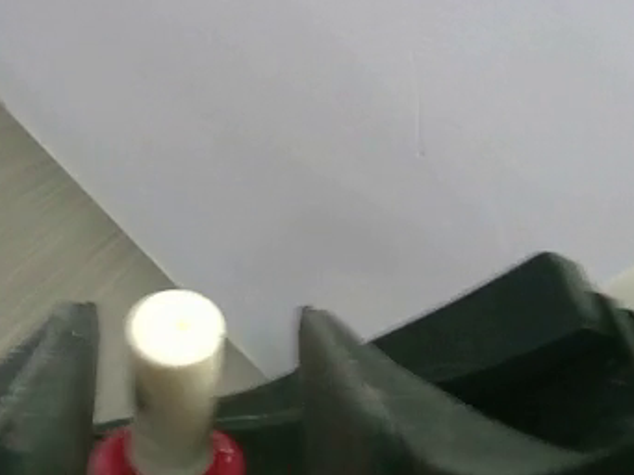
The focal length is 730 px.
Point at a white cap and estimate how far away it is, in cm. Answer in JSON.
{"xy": [173, 327], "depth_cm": 11.4}
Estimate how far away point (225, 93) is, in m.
0.795
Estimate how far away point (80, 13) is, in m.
0.825
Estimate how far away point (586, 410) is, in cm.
15.4
